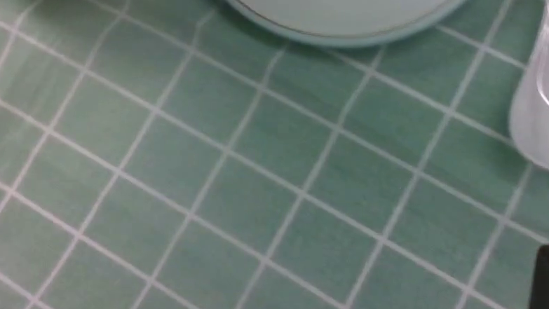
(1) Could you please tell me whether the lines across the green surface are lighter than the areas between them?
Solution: Yes, the lines are lighter than the green areas.
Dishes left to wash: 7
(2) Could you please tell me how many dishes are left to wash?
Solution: 7 dishes
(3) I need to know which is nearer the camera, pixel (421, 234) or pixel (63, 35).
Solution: pixel (421, 234)
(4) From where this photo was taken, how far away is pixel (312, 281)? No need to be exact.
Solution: 0.33 m
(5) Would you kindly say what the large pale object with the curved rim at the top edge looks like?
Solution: It looks like a plate or a shallow bowl.
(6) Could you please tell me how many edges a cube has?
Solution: Twelve edges
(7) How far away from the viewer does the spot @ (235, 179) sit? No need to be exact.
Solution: 0.35 m
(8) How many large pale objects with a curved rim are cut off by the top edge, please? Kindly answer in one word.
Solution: One
